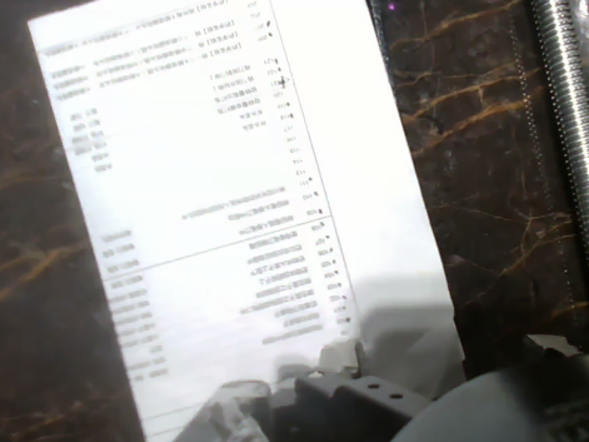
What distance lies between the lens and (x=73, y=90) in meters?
0.274

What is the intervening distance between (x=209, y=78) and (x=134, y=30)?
4.2cm

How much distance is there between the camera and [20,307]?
26.9 cm

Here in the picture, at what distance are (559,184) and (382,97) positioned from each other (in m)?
0.094

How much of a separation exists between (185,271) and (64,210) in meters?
0.062

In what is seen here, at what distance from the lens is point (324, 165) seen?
261 millimetres

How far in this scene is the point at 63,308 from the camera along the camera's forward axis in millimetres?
268

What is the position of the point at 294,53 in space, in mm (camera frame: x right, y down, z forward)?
(0, -78, 265)

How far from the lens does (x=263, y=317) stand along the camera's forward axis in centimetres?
25.9

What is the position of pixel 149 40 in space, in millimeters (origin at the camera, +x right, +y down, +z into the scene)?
(-67, -84, 272)

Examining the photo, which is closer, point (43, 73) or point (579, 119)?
point (579, 119)

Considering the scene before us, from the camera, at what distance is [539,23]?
0.847 ft

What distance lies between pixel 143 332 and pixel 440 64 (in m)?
0.187

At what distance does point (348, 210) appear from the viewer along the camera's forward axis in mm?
259

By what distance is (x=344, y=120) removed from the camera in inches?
10.30

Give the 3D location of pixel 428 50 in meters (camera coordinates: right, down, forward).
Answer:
(0.064, -0.081, 0.267)

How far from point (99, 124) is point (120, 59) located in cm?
3.2

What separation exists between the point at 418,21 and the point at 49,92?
17.6 cm

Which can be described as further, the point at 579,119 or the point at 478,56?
the point at 478,56

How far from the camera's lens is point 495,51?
266 millimetres

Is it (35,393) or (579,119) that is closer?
(579,119)
